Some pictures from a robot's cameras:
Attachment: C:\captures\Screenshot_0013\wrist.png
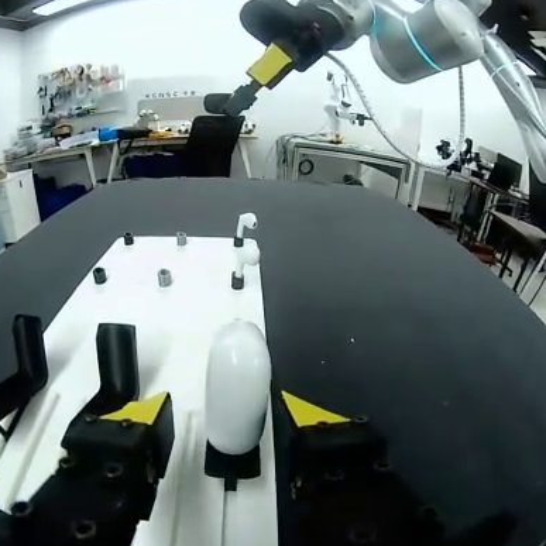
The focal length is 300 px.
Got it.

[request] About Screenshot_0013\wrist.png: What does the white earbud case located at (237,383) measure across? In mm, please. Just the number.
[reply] 22
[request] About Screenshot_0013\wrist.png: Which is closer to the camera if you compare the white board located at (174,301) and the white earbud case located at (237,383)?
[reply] white earbud case
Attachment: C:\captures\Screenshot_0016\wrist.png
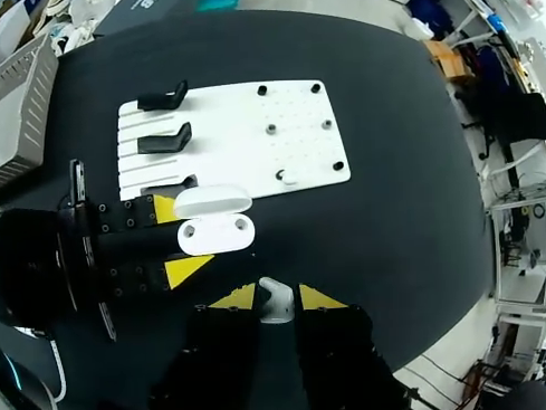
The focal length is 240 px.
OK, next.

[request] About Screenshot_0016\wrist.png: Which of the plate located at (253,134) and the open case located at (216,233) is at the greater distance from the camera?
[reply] plate
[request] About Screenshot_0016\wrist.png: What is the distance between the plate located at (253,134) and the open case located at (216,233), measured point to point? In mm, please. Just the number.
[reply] 178
